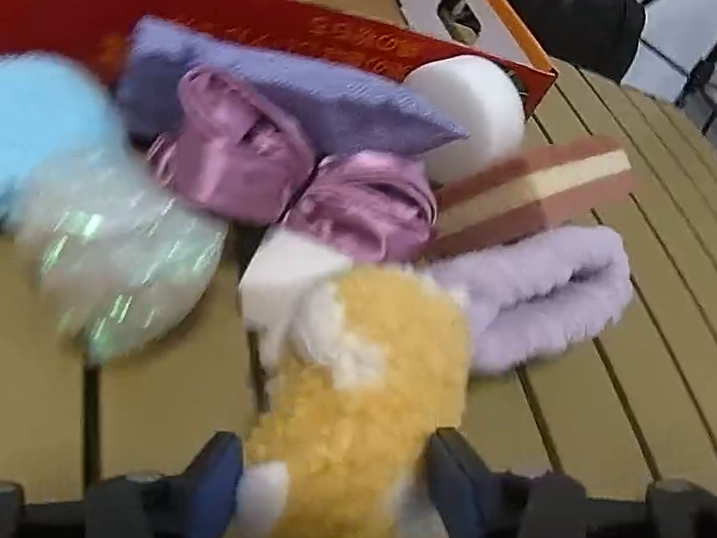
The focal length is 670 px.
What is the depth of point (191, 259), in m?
0.19
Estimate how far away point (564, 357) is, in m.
0.29
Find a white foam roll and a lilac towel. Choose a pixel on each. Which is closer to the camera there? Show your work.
White foam roll: at (468, 90), depth: about 28.0 cm
Lilac towel: at (538, 295), depth: about 24.0 cm
Compare the depths: 24.0 < 28.0
Closer: lilac towel
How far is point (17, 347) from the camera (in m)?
0.20
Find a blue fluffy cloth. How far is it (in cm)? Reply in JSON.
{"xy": [12, 114], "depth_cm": 21.1}
